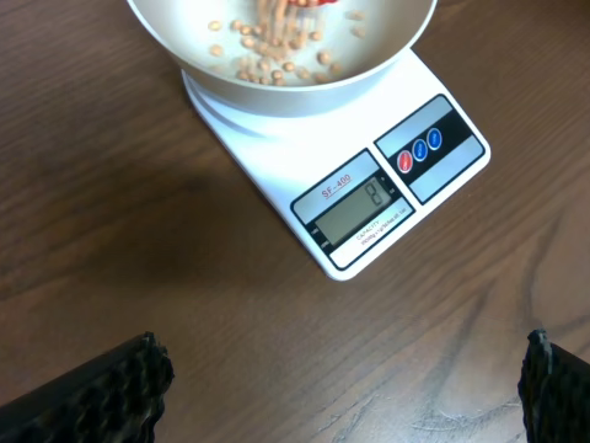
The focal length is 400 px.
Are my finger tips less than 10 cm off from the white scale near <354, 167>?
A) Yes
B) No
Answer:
B
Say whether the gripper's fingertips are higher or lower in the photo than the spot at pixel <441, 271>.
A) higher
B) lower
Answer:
B
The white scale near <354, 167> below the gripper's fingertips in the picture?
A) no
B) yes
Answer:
A
